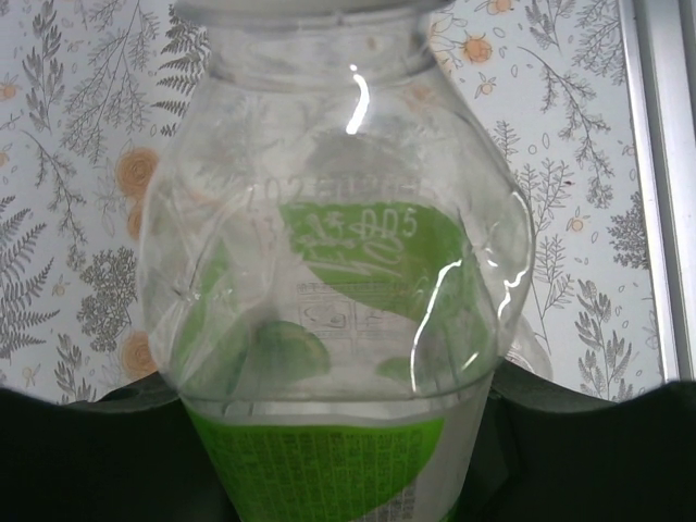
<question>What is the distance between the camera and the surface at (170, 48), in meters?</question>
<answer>Maybe 0.340 meters.</answer>
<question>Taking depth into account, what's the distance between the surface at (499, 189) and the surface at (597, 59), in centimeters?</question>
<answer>It comes to 11.5 centimeters.</answer>
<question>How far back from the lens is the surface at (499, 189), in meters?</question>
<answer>It's 0.309 meters away.</answer>
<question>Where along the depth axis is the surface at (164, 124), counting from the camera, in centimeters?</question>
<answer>The camera is 33.9 centimeters from the surface at (164, 124).</answer>
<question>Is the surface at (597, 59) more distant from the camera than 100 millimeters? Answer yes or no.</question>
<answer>yes</answer>
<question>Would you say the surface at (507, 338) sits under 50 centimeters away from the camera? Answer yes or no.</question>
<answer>yes</answer>
